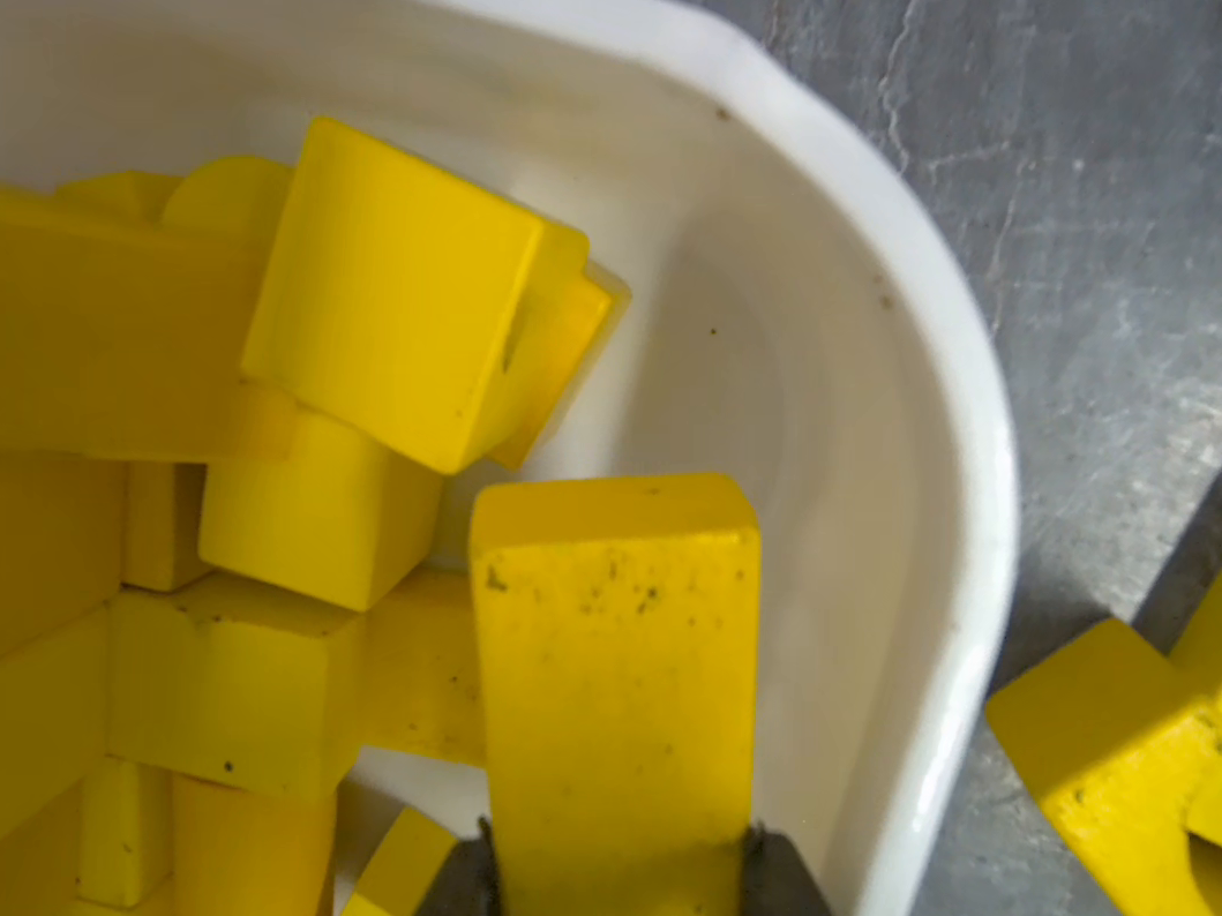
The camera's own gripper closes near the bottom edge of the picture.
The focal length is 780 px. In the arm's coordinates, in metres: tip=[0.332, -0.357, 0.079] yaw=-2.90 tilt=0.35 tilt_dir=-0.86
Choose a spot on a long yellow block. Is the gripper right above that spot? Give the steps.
Long yellow block: pixel (617, 669)
Going straight down, the gripper lands at: (607, 881)
Offset right in the picture: about 0.004 m
Offset up in the picture: about 0.032 m
Picture right, in the arm's axes = (cos(yaw), sin(yaw)) = (cos(-2.90), sin(-2.90)) = (-0.971, -0.239)
Picture up, in the arm's axes = (-sin(yaw), cos(yaw)) = (0.239, -0.971)
Move = offset right * picture right + offset up * picture up = 0.004 * (-0.971, -0.239) + 0.032 * (0.239, -0.971) = (0.004, -0.032) m
Target = tip + move = (0.332, -0.357) + (0.004, -0.032) = (0.336, -0.389) m
Distance to move = sqrt(0.004^2 + (-0.032)^2) = 0.032 m
Lined up (within 0.02 m)? 0.032 >= 0.02, so no
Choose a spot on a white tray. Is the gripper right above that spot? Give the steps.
White tray: pixel (930, 338)
Going straight down, the gripper lands at: (607, 881)
Offset right in the picture: about 0.033 m
Offset up in the picture: about 0.062 m
Picture right, in the arm's axes = (cos(yaw), sin(yaw)) = (cos(-2.90), sin(-2.90)) = (-0.971, -0.239)
Picture up, in the arm's axes = (-sin(yaw), cos(yaw)) = (0.239, -0.971)
Move = offset right * picture right + offset up * picture up = 0.033 * (-0.971, -0.239) + 0.062 * (0.239, -0.971) = (-0.017, -0.068) m
Target = tip + move = (0.332, -0.357) + (-0.017, -0.068) = (0.315, -0.425) m
Distance to move = sqrt((-0.017)^2 + (-0.068)^2) = 0.070 m
Lined up (within 0.02 m)? 0.070 >= 0.02, so no
